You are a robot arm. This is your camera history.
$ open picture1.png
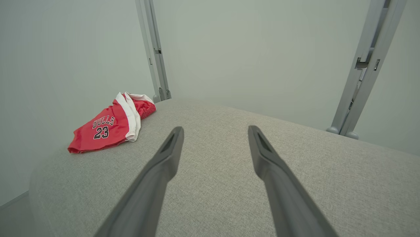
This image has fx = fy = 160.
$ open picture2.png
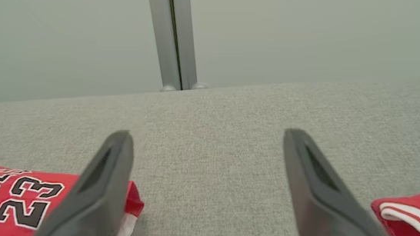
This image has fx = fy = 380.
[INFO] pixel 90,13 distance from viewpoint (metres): 0.706
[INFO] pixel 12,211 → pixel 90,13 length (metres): 0.563
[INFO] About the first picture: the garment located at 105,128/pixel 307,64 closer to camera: garment located at 105,128
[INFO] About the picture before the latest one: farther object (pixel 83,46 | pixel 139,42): pixel 139,42
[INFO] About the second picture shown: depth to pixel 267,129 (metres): 0.367
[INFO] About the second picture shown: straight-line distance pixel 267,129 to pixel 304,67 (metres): 0.429
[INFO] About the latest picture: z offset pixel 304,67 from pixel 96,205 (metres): 0.677
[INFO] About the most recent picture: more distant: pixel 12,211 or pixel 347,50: pixel 347,50
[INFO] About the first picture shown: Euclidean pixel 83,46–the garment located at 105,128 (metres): 0.501
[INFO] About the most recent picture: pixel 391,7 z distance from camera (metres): 0.695
